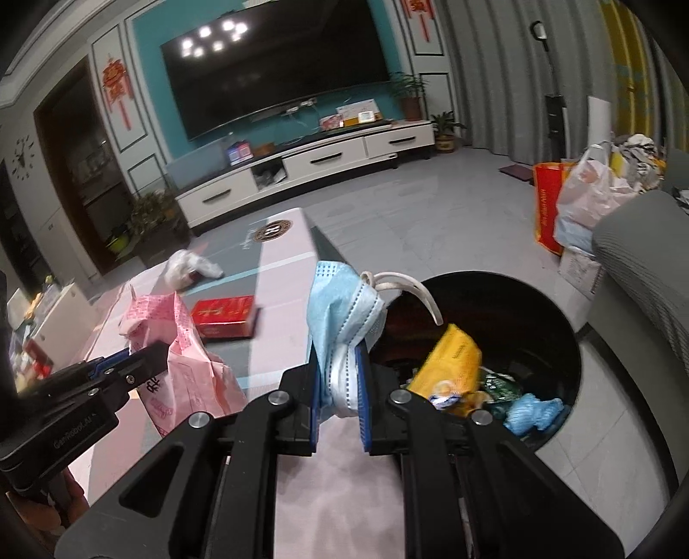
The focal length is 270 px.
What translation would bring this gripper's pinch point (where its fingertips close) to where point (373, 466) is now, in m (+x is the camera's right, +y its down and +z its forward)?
(0.024, 0.106, 0.036)

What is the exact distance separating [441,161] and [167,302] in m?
2.177

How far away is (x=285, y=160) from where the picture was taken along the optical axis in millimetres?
1685

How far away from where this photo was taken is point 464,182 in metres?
1.497

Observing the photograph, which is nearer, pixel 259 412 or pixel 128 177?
pixel 259 412

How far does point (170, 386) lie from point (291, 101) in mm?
2084

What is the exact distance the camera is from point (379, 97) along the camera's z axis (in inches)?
70.57

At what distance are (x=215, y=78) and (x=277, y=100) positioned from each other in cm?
53.2

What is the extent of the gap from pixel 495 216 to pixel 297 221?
3.437 feet

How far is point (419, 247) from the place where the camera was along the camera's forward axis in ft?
3.490

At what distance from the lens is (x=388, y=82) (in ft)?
5.608

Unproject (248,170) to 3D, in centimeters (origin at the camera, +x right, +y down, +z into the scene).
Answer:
(-64.4, -75.5, 164.7)

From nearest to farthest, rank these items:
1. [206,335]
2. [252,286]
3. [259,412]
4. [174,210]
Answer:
1. [259,412]
2. [206,335]
3. [252,286]
4. [174,210]

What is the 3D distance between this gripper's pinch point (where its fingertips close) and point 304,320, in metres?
0.181

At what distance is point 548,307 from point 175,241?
6.377 feet

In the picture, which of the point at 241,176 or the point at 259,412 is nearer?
the point at 259,412

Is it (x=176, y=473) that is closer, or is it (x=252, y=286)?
(x=176, y=473)

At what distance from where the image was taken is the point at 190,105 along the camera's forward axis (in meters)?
1.423

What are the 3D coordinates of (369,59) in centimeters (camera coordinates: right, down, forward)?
(22.1, -173.2, 154.0)

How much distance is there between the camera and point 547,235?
82.7 centimetres

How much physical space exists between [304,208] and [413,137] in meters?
1.033

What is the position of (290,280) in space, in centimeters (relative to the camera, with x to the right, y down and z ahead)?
(-7.3, 0.1, 37.2)

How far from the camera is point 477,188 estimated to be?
1.394m

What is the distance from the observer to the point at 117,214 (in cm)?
241.7

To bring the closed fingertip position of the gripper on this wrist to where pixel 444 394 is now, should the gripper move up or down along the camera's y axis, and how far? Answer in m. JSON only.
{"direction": "down", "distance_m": 0.066}

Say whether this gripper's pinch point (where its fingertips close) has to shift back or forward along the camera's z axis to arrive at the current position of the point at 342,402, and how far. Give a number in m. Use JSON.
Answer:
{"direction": "back", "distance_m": 0.034}

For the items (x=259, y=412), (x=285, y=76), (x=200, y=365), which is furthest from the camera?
(x=285, y=76)
